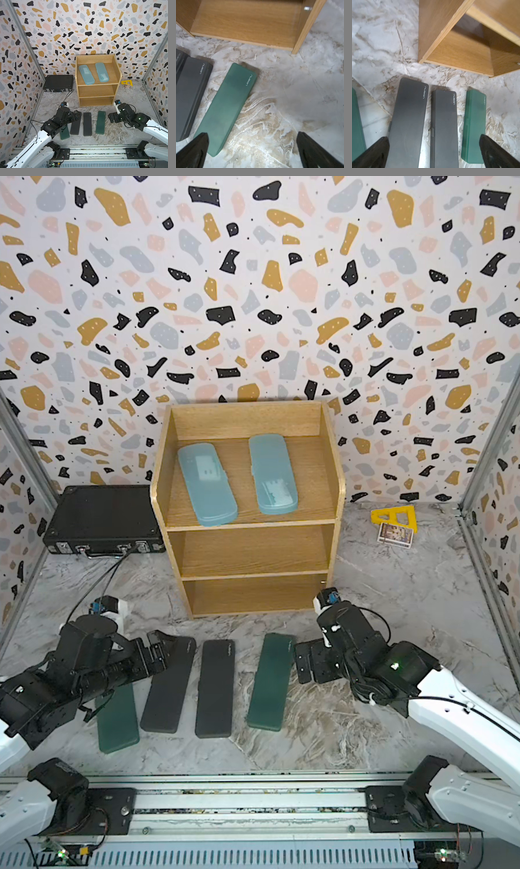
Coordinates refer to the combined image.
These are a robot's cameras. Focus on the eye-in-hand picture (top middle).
What's the sideways correction so the jaws line up with the green case located at x=228, y=104?
[1] 5.9 centimetres to the left
[2] 5.9 centimetres to the right
1
How far away along the pointing direction is the green case located at x=228, y=104 from the gripper fingertips?
[1] 18.5 centimetres
[2] 11.1 centimetres
[3] 30.8 centimetres
2
